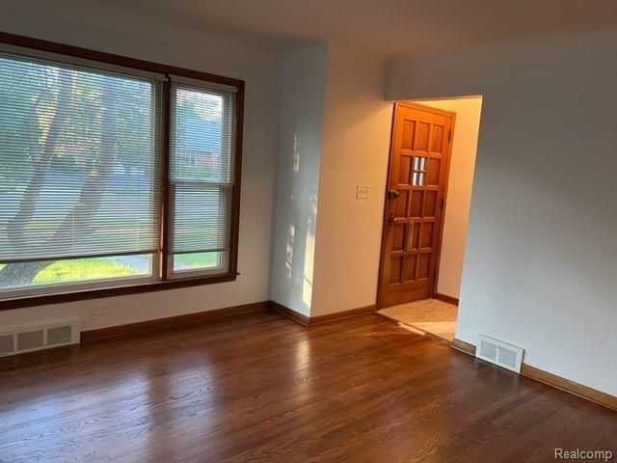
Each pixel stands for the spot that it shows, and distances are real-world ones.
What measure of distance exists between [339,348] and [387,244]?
4.13 ft

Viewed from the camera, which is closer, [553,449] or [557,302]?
[553,449]

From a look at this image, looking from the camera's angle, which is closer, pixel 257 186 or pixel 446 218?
pixel 257 186

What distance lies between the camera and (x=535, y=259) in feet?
10.2

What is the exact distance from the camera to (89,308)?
331cm

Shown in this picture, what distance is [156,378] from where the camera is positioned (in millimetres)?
2834

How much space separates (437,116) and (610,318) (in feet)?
8.06

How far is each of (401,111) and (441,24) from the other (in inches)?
49.1

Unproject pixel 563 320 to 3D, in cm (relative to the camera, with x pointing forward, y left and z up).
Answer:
(300, -167, -58)

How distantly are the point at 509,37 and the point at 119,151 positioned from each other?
111 inches

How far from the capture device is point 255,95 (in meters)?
3.88

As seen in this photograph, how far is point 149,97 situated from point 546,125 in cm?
276

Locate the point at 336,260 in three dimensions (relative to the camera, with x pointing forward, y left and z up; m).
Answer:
(4.00, -0.25, -0.26)

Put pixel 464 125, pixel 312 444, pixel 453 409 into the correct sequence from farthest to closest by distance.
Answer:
pixel 464 125, pixel 453 409, pixel 312 444

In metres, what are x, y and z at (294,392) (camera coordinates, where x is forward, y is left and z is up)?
(2.77, 0.08, -0.97)

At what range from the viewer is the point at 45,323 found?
3.12 metres

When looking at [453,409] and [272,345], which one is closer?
[453,409]

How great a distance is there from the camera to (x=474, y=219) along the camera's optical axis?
343cm

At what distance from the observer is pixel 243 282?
412 centimetres

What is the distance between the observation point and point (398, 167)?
4.27 m

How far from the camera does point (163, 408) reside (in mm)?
2502

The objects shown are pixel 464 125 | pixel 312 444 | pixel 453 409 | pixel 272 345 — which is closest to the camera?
pixel 312 444

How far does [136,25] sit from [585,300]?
3.52 m
